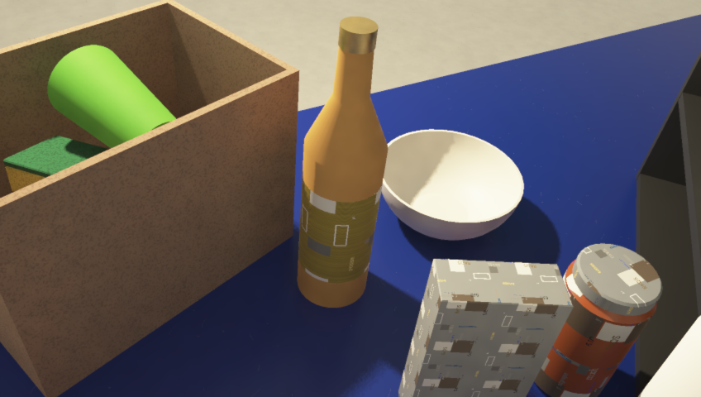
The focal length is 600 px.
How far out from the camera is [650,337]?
24.90 inches

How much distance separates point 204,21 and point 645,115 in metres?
0.736

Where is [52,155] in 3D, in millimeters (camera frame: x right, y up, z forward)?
(-270, 39, 548)

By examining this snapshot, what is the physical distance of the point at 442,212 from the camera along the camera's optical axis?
76.3 cm

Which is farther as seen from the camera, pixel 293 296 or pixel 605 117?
pixel 605 117

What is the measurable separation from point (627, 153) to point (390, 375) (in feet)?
1.802

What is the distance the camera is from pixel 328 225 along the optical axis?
56.1cm

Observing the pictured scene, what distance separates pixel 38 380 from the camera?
1.689 ft

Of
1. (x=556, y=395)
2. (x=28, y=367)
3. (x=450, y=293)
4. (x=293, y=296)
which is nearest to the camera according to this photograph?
(x=450, y=293)

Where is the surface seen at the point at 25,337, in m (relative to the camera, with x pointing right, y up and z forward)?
(-0.255, -0.109, 0.474)

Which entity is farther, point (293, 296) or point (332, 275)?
point (293, 296)

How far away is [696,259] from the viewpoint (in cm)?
54.4

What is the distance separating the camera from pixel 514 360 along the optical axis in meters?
0.470

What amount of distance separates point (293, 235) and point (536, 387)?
31.2 centimetres

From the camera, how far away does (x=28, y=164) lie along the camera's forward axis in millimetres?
531

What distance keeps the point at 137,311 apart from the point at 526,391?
35.4 cm

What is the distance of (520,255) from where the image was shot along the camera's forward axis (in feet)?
2.371

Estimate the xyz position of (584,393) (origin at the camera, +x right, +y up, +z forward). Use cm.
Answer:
(21.6, -18.0, 56.0)

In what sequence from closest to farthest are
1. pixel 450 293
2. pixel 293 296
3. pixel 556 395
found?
pixel 450 293 < pixel 556 395 < pixel 293 296

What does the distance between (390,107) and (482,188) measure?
234 mm

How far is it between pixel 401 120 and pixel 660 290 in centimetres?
49.8

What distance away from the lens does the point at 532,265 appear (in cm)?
45.4
